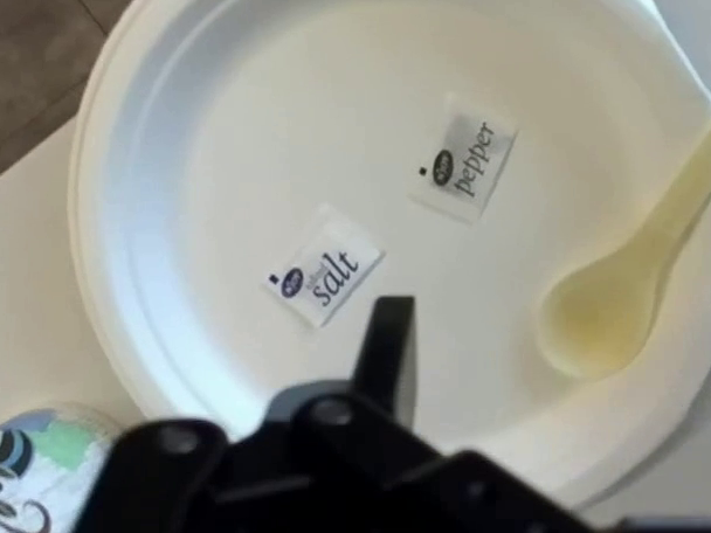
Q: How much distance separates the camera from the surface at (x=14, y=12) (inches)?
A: 49.5 in
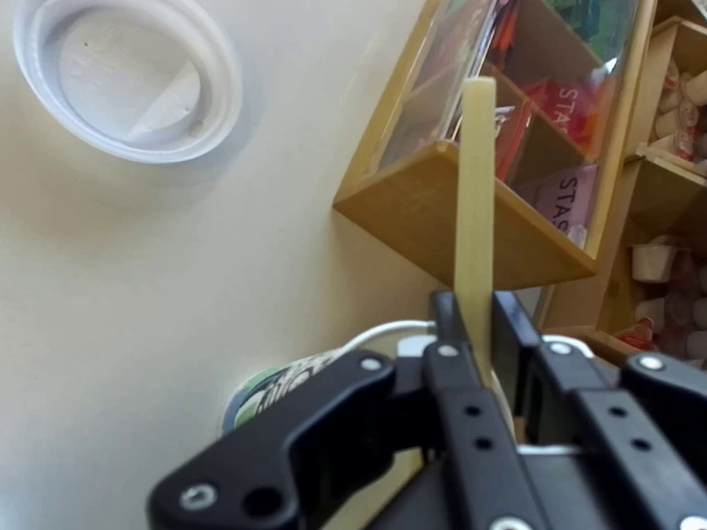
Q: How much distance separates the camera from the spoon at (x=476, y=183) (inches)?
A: 6.9 in
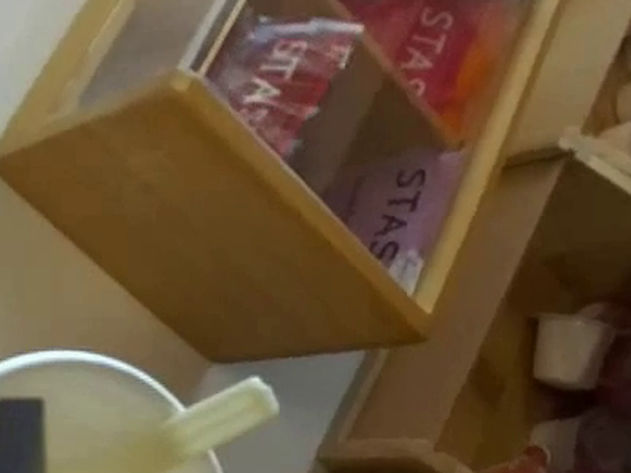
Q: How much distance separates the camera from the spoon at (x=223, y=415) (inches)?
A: 10.2 in
